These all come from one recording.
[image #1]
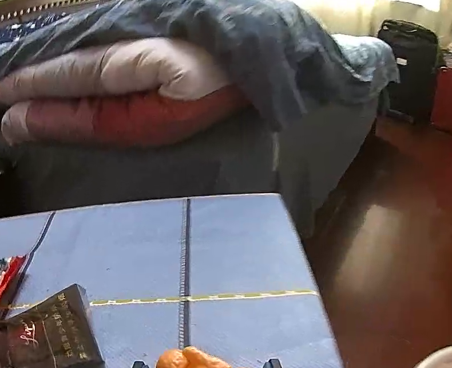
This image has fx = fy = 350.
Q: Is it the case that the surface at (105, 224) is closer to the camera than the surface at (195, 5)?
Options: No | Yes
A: Yes
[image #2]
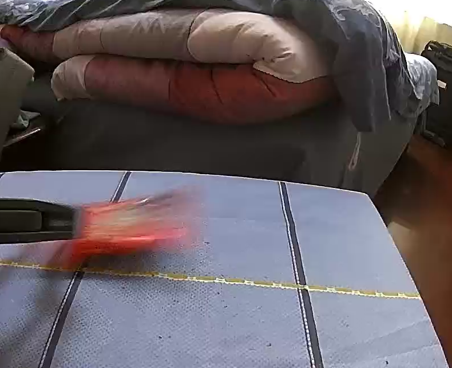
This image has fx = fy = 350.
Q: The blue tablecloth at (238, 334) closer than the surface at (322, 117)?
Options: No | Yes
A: Yes
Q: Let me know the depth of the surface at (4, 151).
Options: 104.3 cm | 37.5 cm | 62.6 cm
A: 62.6 cm
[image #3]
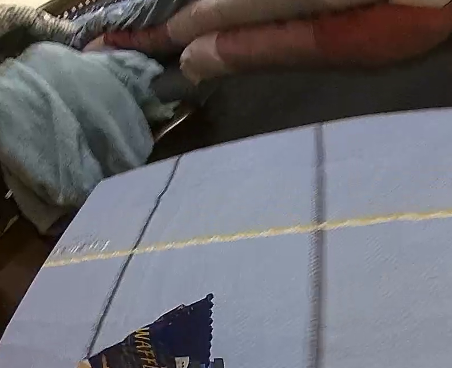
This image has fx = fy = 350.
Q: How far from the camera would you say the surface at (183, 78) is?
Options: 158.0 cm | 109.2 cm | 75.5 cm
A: 75.5 cm
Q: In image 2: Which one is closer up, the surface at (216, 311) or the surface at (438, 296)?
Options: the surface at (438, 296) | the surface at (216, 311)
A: the surface at (216, 311)
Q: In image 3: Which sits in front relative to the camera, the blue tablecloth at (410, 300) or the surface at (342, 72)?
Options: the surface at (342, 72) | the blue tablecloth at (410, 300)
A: the blue tablecloth at (410, 300)
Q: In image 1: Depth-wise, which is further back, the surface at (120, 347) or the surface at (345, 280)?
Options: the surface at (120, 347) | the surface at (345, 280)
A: the surface at (345, 280)
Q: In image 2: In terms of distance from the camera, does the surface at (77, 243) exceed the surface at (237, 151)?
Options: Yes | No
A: No
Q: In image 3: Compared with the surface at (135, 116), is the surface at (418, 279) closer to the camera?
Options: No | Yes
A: Yes
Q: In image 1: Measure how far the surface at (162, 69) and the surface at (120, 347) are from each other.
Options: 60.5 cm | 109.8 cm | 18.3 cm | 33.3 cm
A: 33.3 cm
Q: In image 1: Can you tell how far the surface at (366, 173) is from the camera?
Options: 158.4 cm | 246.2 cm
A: 158.4 cm
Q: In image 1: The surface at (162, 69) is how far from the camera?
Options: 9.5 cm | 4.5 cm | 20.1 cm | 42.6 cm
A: 42.6 cm
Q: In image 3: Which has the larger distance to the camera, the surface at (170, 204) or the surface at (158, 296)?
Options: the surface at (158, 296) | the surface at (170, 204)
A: the surface at (170, 204)
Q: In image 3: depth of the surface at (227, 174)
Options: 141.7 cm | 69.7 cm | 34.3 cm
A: 34.3 cm
